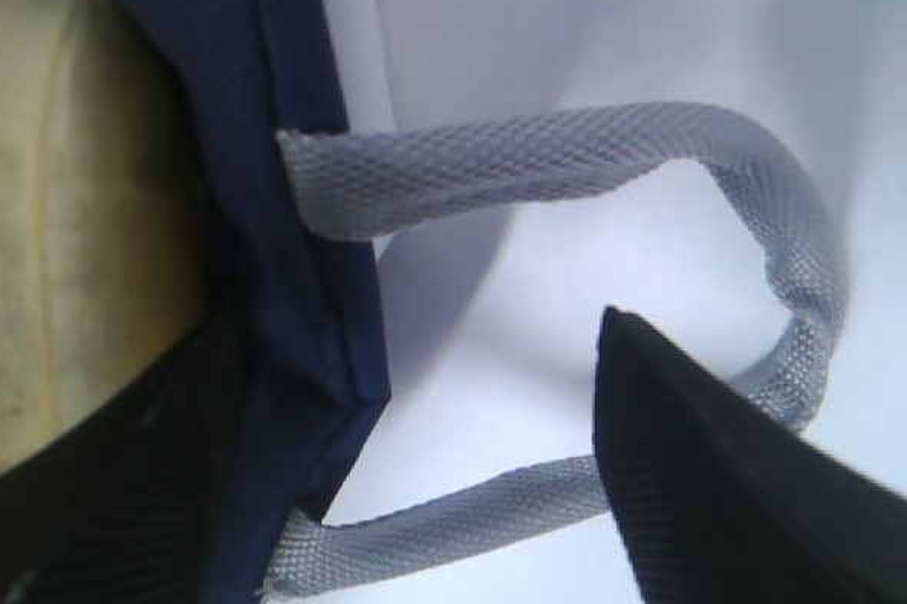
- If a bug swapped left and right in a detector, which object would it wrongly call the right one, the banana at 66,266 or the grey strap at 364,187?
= the banana
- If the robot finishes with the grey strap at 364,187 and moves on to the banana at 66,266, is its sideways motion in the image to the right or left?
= left
